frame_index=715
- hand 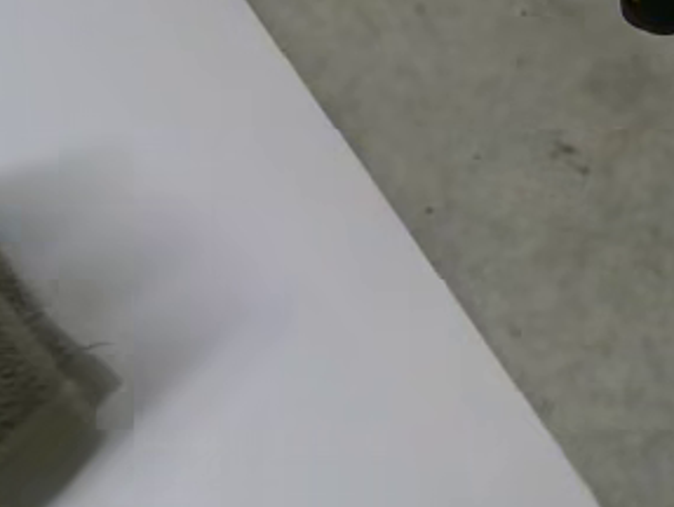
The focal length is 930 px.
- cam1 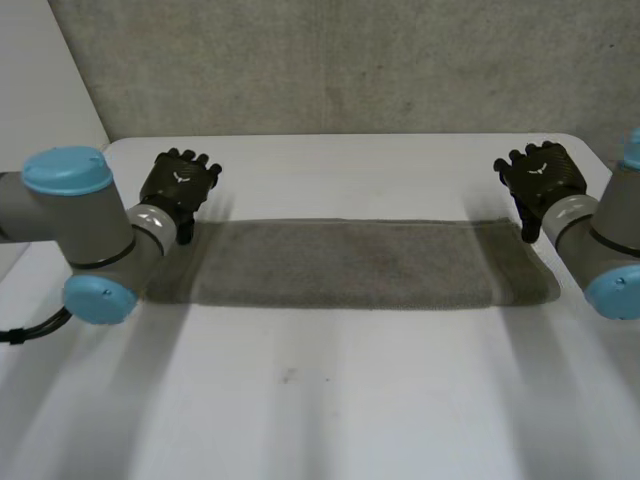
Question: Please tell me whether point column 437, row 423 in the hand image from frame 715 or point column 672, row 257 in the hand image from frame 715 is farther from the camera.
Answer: That would be point column 672, row 257 in the hand image from frame 715.

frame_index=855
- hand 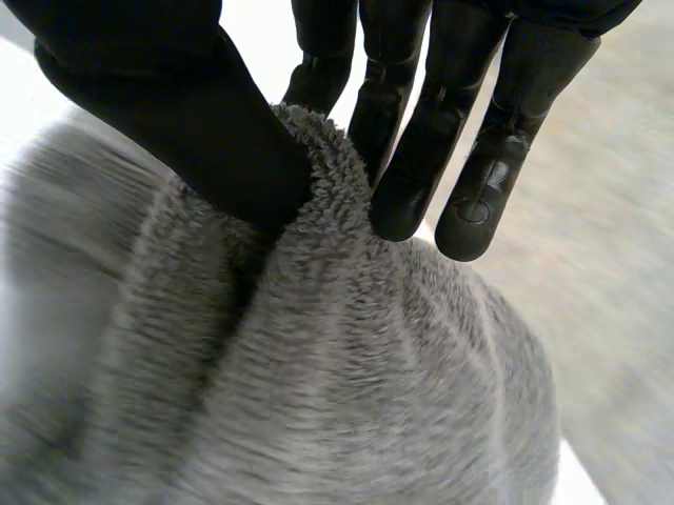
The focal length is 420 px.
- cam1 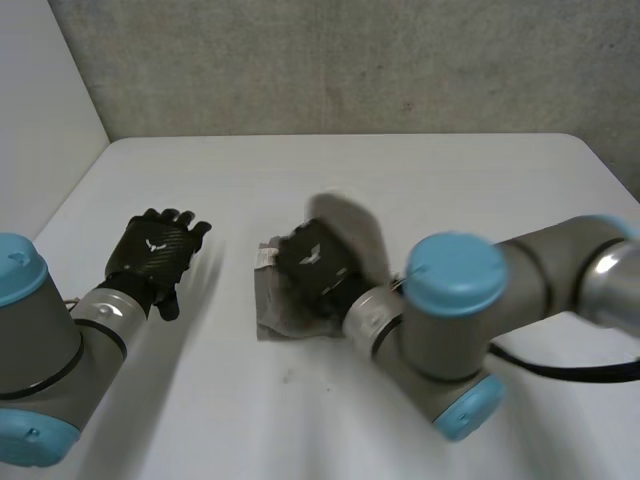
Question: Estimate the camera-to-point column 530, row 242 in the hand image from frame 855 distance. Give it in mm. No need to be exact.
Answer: About 647 millimetres.

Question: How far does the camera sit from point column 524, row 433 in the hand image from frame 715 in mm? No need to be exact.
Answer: 576 millimetres, roughly.

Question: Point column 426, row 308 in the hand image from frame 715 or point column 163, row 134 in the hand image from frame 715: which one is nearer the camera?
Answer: Point column 163, row 134 in the hand image from frame 715 is the nearer one.

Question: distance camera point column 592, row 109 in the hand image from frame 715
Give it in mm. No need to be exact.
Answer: 551 millimetres from the camera.

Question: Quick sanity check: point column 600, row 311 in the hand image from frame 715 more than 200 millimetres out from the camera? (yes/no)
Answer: yes

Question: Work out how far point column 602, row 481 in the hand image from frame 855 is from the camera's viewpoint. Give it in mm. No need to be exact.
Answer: Somewhere near 506 millimetres.

